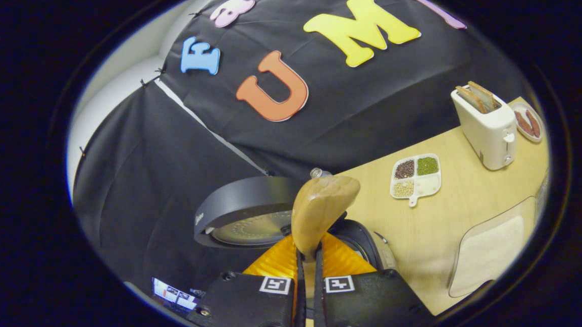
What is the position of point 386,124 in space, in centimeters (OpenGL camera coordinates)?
(36.4, 17.3, -53.1)

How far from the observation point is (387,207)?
15.73 inches

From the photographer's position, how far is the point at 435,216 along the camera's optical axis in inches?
9.98

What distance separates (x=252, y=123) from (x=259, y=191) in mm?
680

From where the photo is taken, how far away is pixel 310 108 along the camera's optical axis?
624 mm

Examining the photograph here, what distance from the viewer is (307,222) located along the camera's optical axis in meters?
0.090

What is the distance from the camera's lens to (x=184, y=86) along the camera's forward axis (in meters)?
0.716

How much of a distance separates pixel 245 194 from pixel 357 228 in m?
0.207

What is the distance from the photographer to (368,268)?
7.1 cm

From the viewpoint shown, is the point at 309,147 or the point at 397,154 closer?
the point at 397,154

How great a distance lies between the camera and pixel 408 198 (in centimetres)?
35.8

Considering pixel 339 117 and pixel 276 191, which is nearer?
pixel 276 191

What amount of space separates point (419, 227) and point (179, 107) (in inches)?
43.64

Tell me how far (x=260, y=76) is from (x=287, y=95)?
0.519 ft

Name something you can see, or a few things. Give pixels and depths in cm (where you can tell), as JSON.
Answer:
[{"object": "raised lid", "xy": [243, 211], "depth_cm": 14.2}, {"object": "wooden spoon", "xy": [324, 211], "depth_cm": 8.5}, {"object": "toaster", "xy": [485, 122]}]

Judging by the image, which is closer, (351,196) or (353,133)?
(351,196)

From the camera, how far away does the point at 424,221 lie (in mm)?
271

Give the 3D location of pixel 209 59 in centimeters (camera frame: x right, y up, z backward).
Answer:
(-43.0, 59.5, -57.9)
